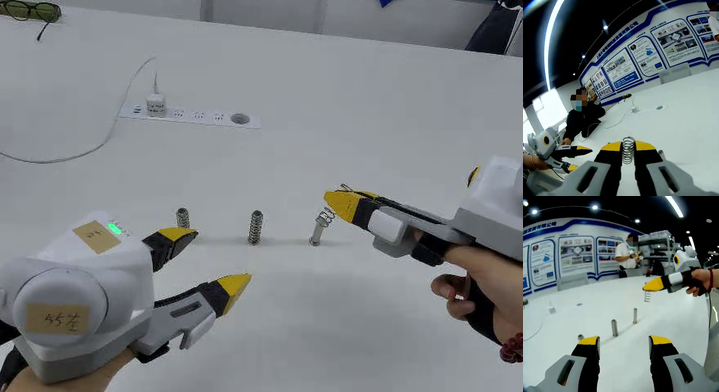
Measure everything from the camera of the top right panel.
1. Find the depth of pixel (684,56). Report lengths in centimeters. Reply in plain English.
Pixel (684,56) has a depth from the camera of 136.5 cm.
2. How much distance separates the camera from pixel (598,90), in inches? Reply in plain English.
Relative to the camera, pixel (598,90) sits at a depth of 150.6 in.
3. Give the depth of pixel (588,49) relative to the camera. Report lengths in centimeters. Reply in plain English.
The distance from the camera to pixel (588,49) is 282.1 cm.
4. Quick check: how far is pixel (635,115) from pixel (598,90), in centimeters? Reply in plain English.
Pixel (635,115) and pixel (598,90) are 349.7 cm apart.
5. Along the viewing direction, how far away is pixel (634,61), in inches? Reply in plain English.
Measured from the camera, pixel (634,61) is 87.0 in away.
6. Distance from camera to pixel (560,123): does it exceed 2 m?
yes
